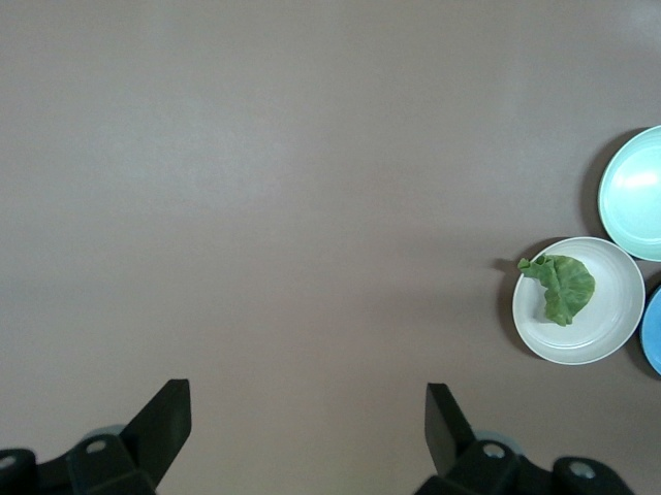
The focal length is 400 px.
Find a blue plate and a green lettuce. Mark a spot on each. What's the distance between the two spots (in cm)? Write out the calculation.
Blue plate: at (630, 190), depth ≈ 59.0 cm
Green lettuce: at (565, 277), depth ≈ 59.9 cm
Offset across the image ≈ 16.0 cm
Depth offset = 59.9 - 59.0 = 0.9 cm
Straight-line distance = sqrt(offset across the image^2 + depth offset^2) = sqrt(16.0^2 + 0.9^2) = 16.0 cm
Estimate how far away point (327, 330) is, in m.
0.630
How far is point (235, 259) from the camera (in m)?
0.615
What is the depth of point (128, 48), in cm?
57.3
